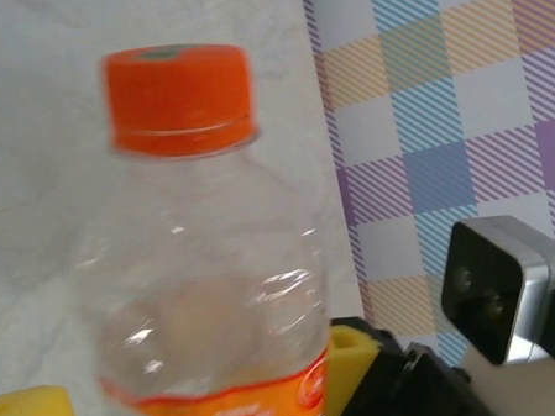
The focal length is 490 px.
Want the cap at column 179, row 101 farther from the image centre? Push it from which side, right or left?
right
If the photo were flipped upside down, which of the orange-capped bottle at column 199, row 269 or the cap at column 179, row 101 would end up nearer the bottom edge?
the cap
